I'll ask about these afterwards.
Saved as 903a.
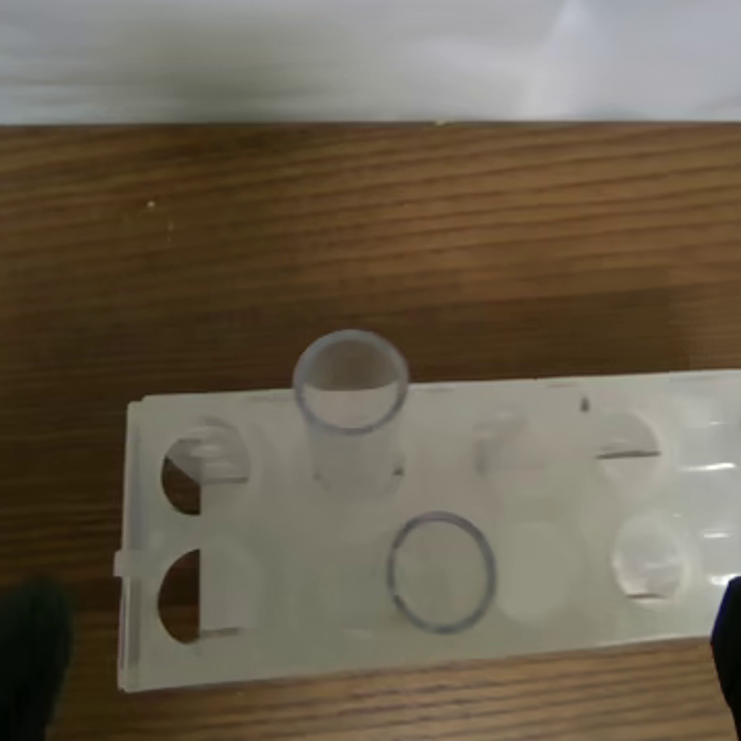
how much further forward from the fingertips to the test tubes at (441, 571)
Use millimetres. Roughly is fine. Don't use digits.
Thirty-one millimetres
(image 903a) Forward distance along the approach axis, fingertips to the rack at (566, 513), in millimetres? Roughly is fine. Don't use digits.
Forty-three millimetres
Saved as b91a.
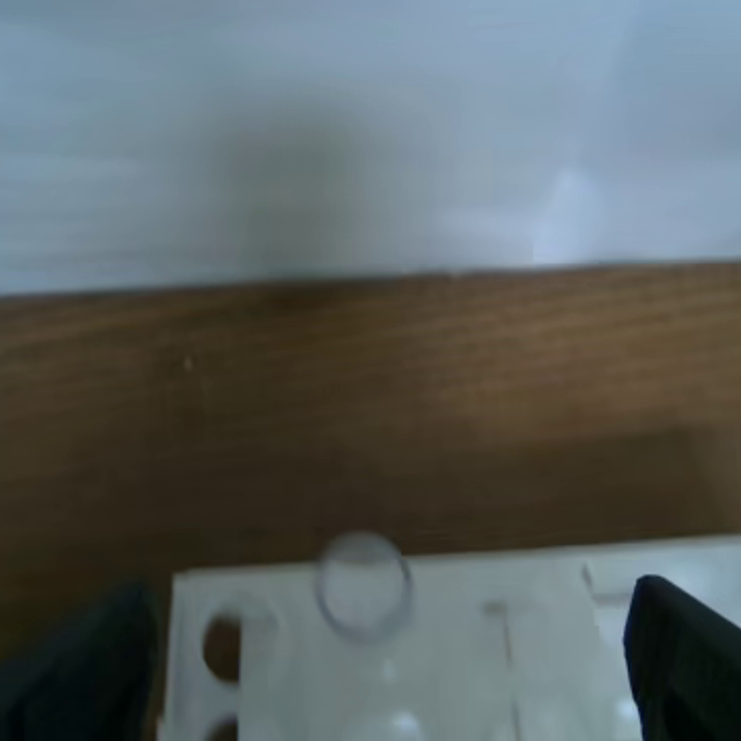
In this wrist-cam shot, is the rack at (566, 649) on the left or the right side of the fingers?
Right
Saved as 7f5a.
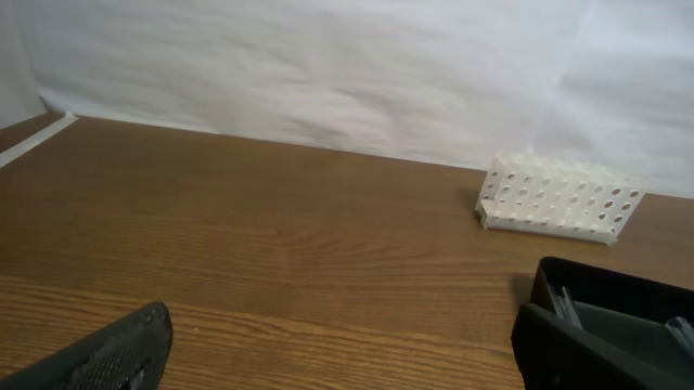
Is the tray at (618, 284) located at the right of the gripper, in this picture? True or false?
True
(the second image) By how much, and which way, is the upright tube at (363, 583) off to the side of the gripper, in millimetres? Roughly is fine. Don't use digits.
Left by eight millimetres
